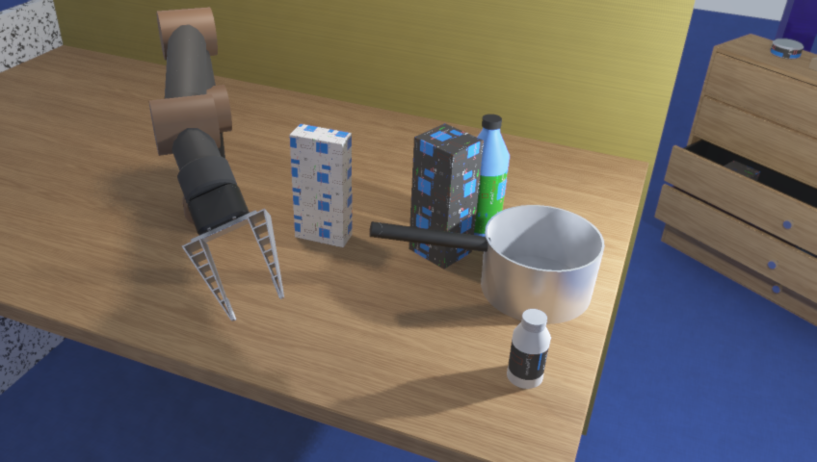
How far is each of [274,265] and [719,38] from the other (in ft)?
14.041

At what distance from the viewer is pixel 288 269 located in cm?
115.5

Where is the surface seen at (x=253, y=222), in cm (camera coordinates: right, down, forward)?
(-19.8, -1.0, 96.8)

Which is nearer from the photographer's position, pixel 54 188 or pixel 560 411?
pixel 560 411

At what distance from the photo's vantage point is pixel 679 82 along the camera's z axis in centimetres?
392.7

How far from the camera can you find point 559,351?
102.7 centimetres

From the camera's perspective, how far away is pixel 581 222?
1136 millimetres

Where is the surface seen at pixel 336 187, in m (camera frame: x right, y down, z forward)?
(-0.109, -0.067, 1.150)

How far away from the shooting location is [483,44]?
4.891 ft

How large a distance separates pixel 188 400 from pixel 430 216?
44.43 inches

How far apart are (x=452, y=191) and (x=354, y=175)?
351 mm

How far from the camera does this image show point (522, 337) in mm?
932

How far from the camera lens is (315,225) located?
1203 mm

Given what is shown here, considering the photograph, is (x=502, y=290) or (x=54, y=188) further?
(x=54, y=188)

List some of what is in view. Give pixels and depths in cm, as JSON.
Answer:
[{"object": "box", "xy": [445, 188], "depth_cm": 109.7}, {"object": "bottle", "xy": [529, 350], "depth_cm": 93.1}]

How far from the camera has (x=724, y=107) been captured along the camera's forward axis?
7.593 feet

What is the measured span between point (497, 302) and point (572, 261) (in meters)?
0.162

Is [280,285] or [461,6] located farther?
[461,6]
